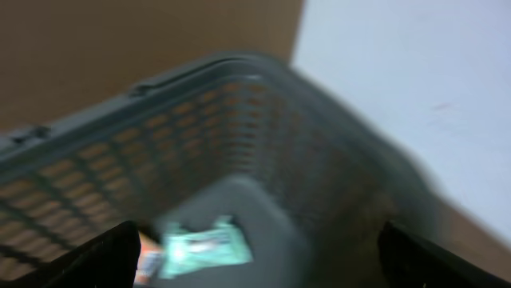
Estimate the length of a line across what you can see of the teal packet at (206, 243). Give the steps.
True size: about 12.4 cm
Endpoints: (165, 252), (243, 236)
Size in pixels = sqrt((243 - 165)^2 + (252 - 236)^2) = 80 px
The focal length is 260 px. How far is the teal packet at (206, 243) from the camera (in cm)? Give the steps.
Depth = focal length * true size / size in pixels = 260 * 12.4 / 80 = 40.3 cm
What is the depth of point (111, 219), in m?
0.364
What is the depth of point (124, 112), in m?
0.274
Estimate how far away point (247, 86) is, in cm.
35.1
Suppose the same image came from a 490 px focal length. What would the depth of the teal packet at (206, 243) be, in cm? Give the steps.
Depth = focal length * true size / size in pixels = 490 * 12.4 / 80 = 76.0 cm
